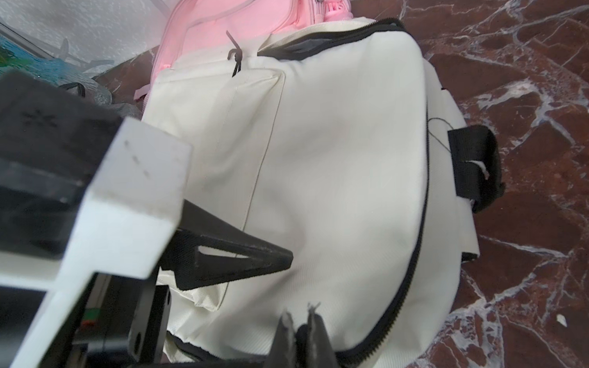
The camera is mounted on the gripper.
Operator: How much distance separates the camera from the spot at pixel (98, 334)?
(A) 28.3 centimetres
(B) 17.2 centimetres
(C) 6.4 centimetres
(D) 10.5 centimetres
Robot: D
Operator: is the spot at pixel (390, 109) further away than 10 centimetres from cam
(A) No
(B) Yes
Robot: B
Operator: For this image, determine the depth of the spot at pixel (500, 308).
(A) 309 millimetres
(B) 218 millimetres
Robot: B
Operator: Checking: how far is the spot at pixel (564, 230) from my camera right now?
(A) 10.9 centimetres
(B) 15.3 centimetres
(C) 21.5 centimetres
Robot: C
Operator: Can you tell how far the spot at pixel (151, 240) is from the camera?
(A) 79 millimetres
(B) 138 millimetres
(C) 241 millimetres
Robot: A
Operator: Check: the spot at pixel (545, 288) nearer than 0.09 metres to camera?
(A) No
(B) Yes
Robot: A
